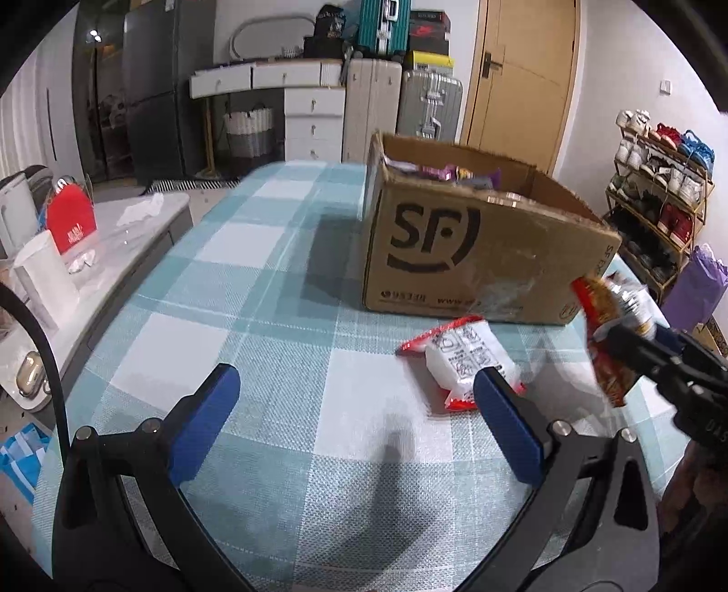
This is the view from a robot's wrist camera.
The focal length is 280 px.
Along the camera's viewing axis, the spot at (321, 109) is 150 cm out.
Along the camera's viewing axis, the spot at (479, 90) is 185 cm out.
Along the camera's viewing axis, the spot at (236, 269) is 30 cm out.
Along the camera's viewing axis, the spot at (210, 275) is 29 cm out.
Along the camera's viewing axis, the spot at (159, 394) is 18 cm out.
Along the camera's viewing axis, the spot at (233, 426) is 17 cm out.
